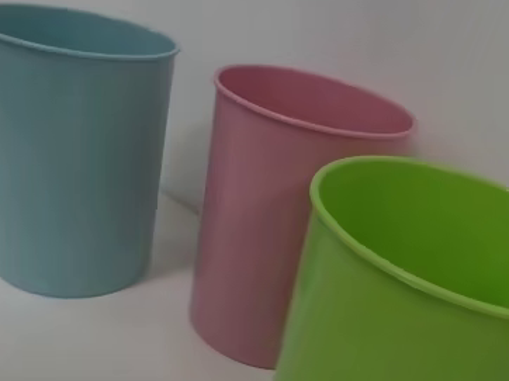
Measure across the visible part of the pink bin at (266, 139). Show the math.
Real size ≈ 26.4 cm
Opposite edges: (249, 363), (321, 76)
Apparent size = √((321 − 249)² + (363 − 76)²) = 296 px
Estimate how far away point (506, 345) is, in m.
0.22
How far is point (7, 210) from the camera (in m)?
0.46
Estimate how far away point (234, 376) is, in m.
0.46
